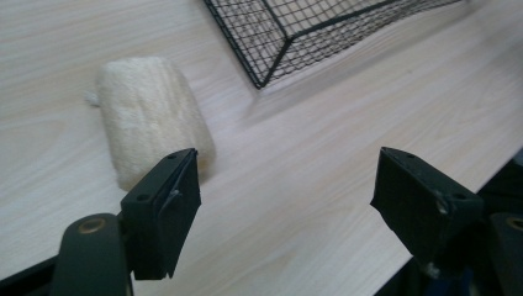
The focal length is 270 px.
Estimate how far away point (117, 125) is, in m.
0.158
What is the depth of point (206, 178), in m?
0.215
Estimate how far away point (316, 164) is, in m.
0.245
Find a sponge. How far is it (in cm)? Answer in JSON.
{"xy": [154, 126], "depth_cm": 15.6}
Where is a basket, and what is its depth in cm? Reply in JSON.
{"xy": [284, 33], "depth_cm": 17.5}
